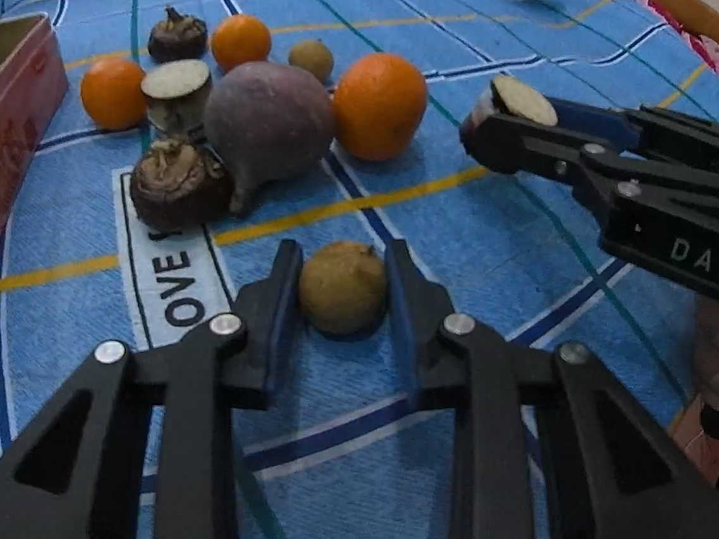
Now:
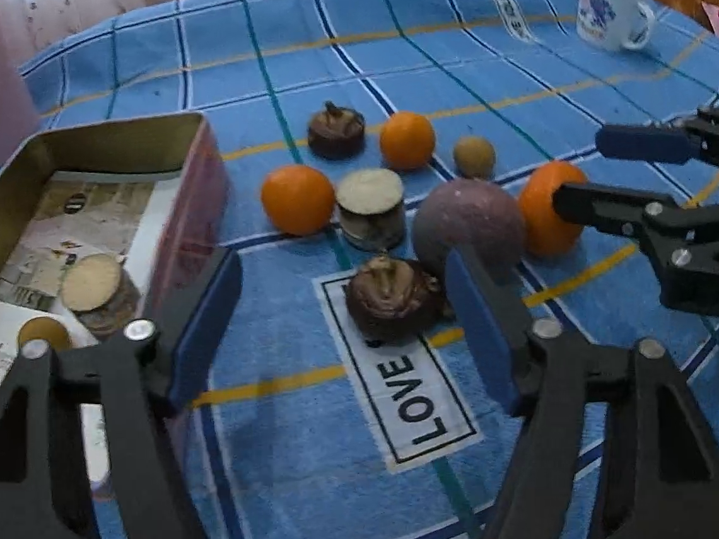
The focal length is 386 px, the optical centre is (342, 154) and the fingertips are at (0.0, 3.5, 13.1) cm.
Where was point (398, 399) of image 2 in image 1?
[166, 298]
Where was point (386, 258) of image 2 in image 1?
[169, 140]
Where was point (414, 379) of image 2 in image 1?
[187, 278]
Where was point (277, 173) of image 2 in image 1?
[96, 66]
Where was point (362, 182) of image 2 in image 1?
[170, 70]
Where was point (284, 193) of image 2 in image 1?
[95, 82]
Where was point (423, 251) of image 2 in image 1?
[208, 133]
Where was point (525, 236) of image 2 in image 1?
[330, 127]
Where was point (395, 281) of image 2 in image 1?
[173, 163]
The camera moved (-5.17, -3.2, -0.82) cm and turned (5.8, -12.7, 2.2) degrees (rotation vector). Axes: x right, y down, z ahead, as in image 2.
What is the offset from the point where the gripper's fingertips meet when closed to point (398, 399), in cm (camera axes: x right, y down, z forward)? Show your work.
Same point in image 1: (166, 298)
Lens distortion: too large to triangulate
Depth by eye ≈ 12.3 cm
Right of the camera ≈ 2.1 cm
Down from the camera ≈ 9.2 cm
Offset = (right, down, depth) - fingertips = (2.1, 9.2, 12.3) - (0.0, 3.5, 13.1) = (2.1, 5.7, -0.8) cm
Between the fingers? no
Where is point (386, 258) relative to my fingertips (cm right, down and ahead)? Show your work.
Same point in image 1: (169, 140)
Lens distortion: too large to triangulate
Depth by eye ≈ 15.3 cm
Right of the camera ≈ 1.8 cm
Down from the camera ≈ 4.3 cm
Offset = (right, down, depth) - fingertips = (1.8, 4.3, 15.3) - (0.0, 3.5, 13.1) = (1.8, 0.8, 2.2) cm
Between the fingers? no
